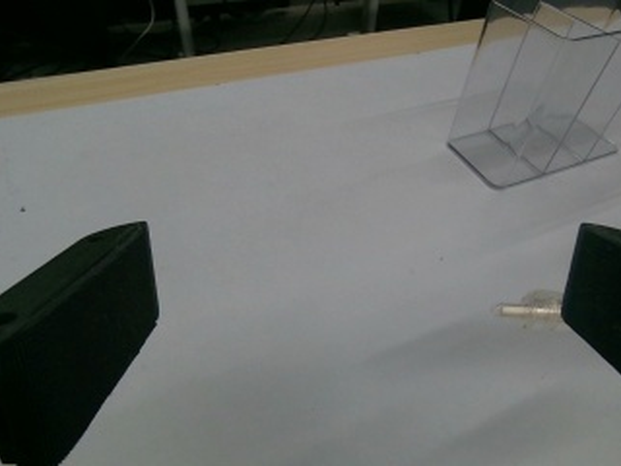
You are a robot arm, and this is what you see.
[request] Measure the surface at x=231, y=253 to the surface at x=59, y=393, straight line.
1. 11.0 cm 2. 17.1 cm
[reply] 2.
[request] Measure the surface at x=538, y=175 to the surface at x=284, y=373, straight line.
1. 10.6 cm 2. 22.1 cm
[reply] 2.
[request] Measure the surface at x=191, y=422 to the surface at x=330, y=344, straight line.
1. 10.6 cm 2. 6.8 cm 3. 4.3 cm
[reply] 2.
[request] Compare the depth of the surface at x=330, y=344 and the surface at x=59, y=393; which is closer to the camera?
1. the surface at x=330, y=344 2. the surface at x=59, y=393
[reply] 2.
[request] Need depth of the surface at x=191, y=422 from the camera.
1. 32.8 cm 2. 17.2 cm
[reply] 2.
